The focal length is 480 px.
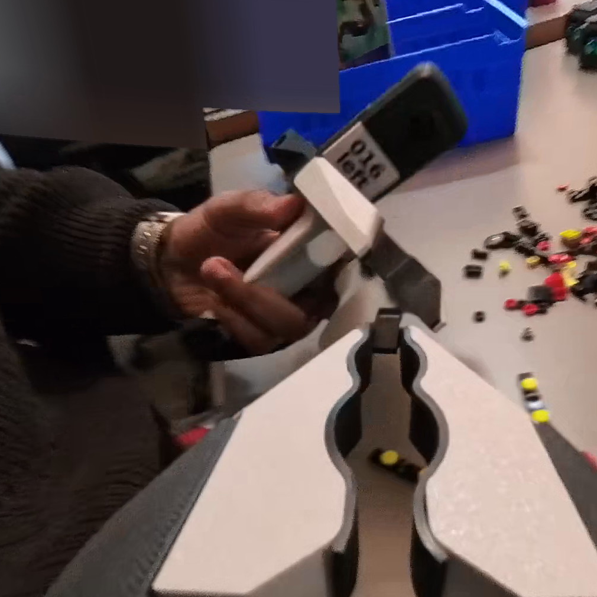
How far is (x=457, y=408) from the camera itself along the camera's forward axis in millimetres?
91

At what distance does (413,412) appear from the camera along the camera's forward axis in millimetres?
102

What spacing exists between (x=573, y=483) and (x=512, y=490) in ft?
0.036

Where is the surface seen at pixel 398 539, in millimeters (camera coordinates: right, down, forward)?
(47, 114, 204)

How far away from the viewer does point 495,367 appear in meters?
0.268

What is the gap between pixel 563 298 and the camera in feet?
0.969

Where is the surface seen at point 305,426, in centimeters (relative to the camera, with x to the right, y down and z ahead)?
(0.2, 2.6, 9.1)

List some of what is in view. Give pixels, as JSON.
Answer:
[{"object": "model", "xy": [531, 396]}]

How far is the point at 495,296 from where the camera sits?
322 mm

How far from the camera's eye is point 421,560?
6.6 cm

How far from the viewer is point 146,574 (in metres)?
0.066

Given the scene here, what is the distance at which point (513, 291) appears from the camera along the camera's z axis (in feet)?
1.053

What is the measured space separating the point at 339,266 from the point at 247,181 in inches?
16.42

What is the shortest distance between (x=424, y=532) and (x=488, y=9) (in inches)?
28.40
